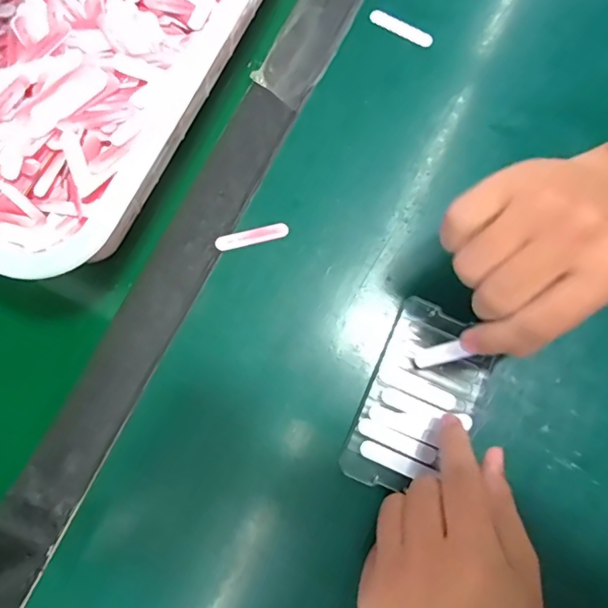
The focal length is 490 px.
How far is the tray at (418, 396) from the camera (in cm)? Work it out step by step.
Endpoints: (439, 306), (367, 485)
True size ≈ 12.3 cm
Size in pixels = √((439 − 367)² + (485 − 306)²) = 193 px
Distance = focal length × true size ÷ size in pixels = 490 × 12.3 ÷ 193 = 31.2 cm
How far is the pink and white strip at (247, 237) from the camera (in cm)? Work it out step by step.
Endpoints: (214, 245), (288, 228)
True size ≈ 5.3 cm
Size in pixels = √((288 − 214)² + (245 − 228)²) = 76 px
Distance = focal length × true size ÷ size in pixels = 490 × 5.3 ÷ 76 = 34.2 cm
